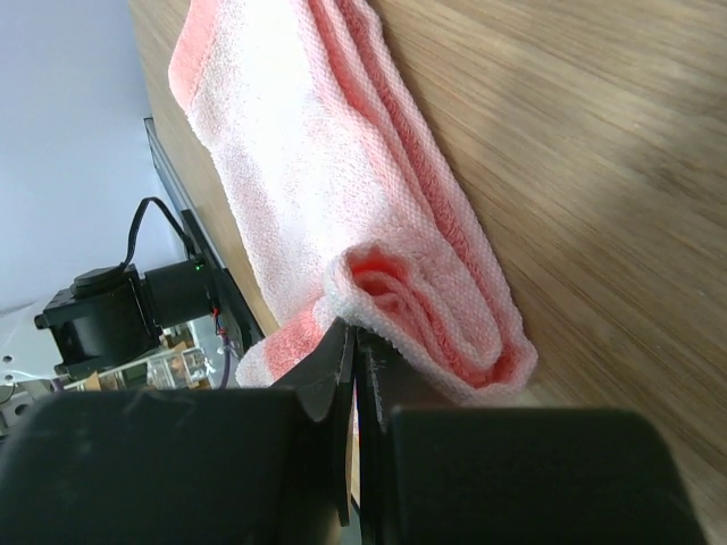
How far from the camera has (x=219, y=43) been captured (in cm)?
17.1

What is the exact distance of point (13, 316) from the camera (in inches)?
14.99

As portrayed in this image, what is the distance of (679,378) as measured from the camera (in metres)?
0.08

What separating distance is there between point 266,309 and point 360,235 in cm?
22.8

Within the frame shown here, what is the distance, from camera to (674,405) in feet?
0.27

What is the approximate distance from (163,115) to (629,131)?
20.34 inches

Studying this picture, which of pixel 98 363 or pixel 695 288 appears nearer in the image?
pixel 695 288

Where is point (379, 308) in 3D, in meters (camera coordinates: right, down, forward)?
(0.004, 0.010, 0.117)

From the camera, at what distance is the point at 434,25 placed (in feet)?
0.35

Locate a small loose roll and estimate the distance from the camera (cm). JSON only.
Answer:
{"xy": [437, 301], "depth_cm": 11.5}

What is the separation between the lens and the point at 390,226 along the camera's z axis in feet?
0.40

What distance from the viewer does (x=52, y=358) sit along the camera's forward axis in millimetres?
384

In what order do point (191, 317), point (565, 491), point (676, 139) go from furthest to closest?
1. point (191, 317)
2. point (676, 139)
3. point (565, 491)

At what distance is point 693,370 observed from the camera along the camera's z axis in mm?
78

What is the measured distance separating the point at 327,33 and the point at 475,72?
51 mm

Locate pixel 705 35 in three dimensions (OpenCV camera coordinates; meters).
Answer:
(0.049, -0.034, 0.063)

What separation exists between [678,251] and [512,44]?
5.1 centimetres

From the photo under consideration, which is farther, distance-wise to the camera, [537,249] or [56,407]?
[537,249]
